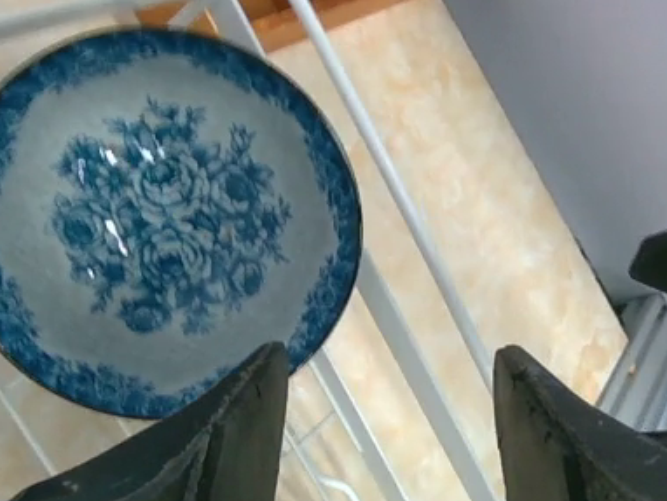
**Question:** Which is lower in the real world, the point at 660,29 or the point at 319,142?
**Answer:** The point at 660,29

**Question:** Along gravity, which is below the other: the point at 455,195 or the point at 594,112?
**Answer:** The point at 455,195

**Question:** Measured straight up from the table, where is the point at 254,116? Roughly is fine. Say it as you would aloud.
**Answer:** Four inches

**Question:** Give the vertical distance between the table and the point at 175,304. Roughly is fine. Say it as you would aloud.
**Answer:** Three inches

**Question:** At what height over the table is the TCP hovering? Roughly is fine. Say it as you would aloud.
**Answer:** Seven inches

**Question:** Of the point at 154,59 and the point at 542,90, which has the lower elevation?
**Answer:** The point at 542,90

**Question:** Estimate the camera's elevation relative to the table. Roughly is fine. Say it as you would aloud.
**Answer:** Eleven inches

